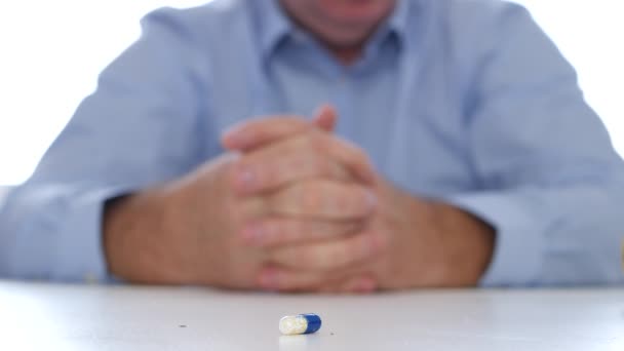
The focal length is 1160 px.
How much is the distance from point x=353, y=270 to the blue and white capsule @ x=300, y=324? Around 226 mm, point to point.
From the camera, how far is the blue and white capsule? Roughly 504 mm from the viewpoint.
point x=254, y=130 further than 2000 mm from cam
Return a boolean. false
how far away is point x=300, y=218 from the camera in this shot It's about 718 mm away.
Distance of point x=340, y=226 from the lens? Somewhere near 729 mm.
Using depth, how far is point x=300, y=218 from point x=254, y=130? About 65 mm, straight-line.
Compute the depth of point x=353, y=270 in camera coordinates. Its depth is about 727 mm.
